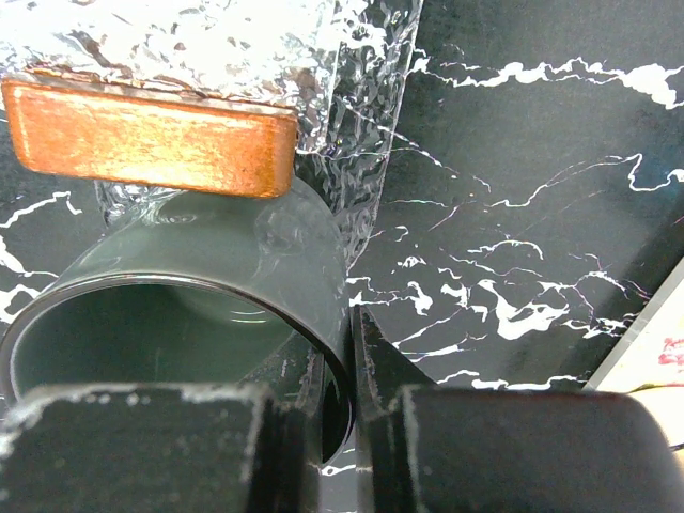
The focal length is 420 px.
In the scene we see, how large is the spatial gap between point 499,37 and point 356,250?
4.11 inches

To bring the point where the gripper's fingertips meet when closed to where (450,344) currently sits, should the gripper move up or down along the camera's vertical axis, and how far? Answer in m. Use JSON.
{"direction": "down", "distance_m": 0.028}

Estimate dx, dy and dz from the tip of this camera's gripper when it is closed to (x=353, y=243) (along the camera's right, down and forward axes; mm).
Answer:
(5, -28, 47)

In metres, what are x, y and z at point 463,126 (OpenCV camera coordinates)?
(0.049, -0.056, 0.174)

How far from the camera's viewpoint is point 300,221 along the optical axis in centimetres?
13.1

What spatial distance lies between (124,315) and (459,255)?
0.148 metres

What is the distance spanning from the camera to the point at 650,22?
0.523 feet

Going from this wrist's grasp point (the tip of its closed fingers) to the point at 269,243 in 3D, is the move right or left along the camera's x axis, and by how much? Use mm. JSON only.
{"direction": "left", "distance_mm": 18}

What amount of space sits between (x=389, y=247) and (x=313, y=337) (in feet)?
0.351

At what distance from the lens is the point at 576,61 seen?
16.4cm

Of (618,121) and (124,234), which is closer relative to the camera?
(124,234)

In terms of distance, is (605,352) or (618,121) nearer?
(618,121)

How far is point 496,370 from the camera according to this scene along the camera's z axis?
0.823 feet

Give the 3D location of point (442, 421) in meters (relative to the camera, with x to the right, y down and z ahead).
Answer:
(0.008, 0.013, 0.033)

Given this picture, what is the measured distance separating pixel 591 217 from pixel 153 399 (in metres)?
0.218

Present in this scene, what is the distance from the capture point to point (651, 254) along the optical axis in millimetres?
217

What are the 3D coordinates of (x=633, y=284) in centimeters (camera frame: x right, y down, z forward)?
(15.7, 1.3, 22.6)

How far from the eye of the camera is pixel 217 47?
8.9 centimetres

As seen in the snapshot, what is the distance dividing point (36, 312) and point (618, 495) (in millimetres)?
107

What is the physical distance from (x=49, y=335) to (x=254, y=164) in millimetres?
73

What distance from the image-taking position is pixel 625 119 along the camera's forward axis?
0.585 feet

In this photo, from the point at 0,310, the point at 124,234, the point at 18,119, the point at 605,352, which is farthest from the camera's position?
the point at 605,352

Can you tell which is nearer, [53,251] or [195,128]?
[195,128]

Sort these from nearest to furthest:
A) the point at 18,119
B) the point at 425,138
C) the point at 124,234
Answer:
1. the point at 18,119
2. the point at 124,234
3. the point at 425,138

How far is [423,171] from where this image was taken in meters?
0.183

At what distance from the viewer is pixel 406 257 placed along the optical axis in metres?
0.204

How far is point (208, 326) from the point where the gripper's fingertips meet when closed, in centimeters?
5.7
